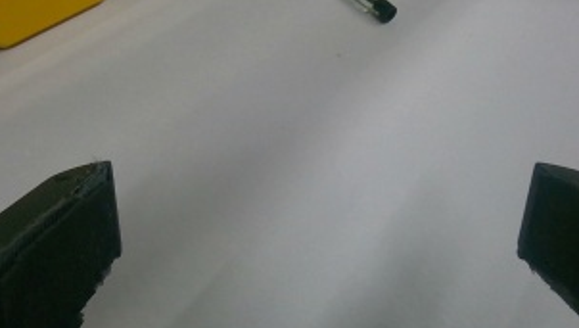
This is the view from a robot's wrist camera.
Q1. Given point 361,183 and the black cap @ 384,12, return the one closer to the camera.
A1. Point 361,183.

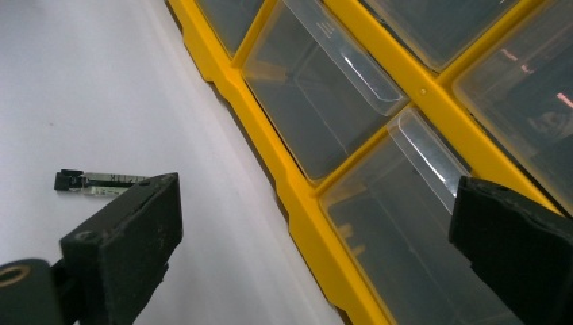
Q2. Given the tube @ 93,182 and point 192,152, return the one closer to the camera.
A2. The tube @ 93,182.

